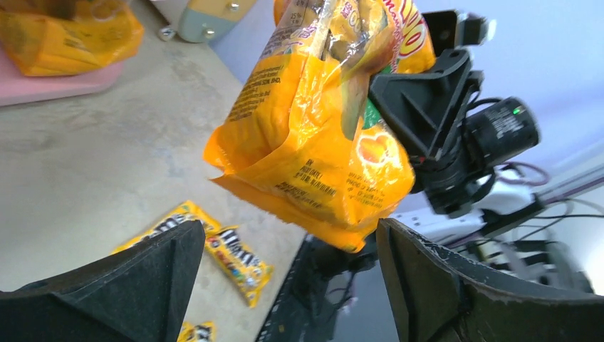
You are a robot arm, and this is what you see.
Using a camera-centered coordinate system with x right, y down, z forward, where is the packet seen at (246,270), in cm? (-8.5, 13.5, 42.8)
